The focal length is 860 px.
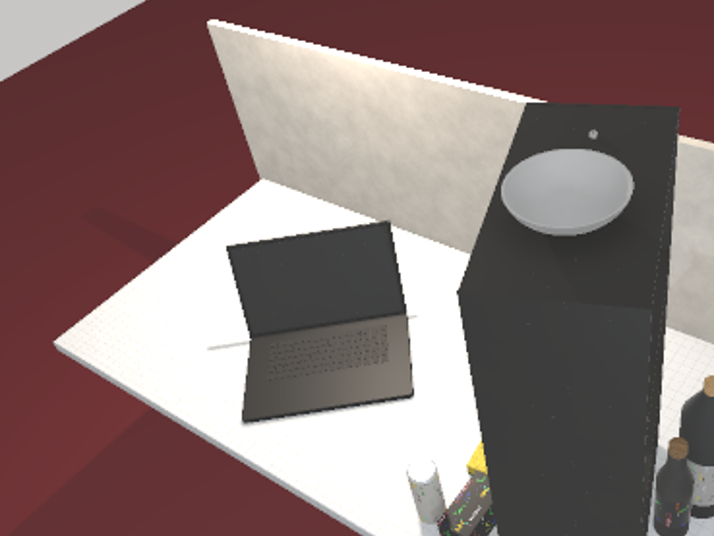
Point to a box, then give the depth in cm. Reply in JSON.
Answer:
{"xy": [469, 517], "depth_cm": 143.4}

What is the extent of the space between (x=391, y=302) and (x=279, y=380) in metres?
0.298

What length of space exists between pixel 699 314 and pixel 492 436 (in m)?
0.809

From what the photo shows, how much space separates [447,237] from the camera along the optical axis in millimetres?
2059

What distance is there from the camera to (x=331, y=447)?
1.697 metres

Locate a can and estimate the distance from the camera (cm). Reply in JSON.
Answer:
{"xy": [426, 490], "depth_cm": 144.6}

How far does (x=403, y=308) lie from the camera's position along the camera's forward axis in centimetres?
191.6

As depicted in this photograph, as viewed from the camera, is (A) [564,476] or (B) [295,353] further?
(B) [295,353]

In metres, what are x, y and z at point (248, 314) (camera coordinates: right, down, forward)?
(-0.239, 0.104, 1.944)

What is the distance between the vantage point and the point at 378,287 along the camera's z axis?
6.240 feet

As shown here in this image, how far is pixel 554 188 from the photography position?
99.0 centimetres

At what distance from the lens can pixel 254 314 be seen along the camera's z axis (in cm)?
194.3

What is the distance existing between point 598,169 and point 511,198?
0.110 m

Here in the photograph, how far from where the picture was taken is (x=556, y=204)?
96.9 cm

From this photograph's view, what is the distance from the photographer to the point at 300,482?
64.95 inches

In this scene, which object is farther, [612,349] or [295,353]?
[295,353]

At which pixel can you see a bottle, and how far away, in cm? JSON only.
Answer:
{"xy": [709, 446], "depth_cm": 127.4}

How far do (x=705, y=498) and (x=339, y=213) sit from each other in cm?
121.8

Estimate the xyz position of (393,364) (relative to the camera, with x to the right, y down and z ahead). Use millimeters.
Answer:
(78, 205, 1812)
